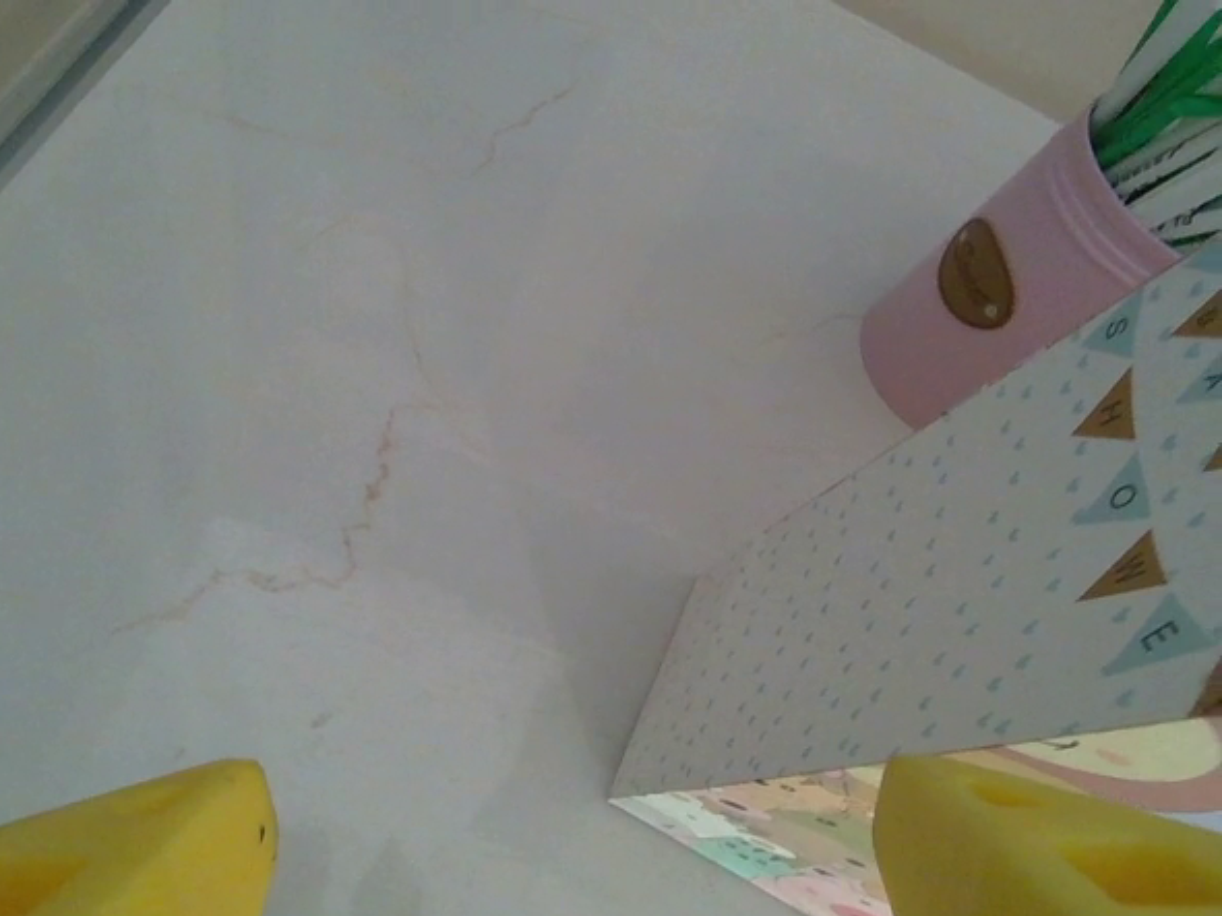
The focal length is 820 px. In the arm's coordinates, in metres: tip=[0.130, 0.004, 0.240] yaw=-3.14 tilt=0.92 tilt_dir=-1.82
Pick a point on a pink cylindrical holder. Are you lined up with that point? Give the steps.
Pink cylindrical holder: pixel (1053, 249)
Spot straight below the gripper: (377, 844)
Offset right in the picture ~ 0.255 m
Offset up in the picture ~ 0.235 m
Picture right, in the arm's axes = (cos(yaw), sin(yaw)) = (cos(-3.14), sin(-3.14)) = (-1.000, -0.002)
Picture up, in the arm's axes = (-sin(yaw), cos(yaw)) = (0.002, -1.000)
Move = offset right * picture right + offset up * picture up = 0.255 * (-1.000, -0.002) + 0.235 * (0.002, -1.000) = (-0.255, -0.236) m
Goal = tip + move = (0.130, 0.004) + (-0.255, -0.236) = (-0.125, -0.232) m
Length of the move = sqrt((-0.255)**2 + (-0.236)**2) = 0.347 m
Lined up (within 0.02 m)? 0.347 >= 0.02, so no
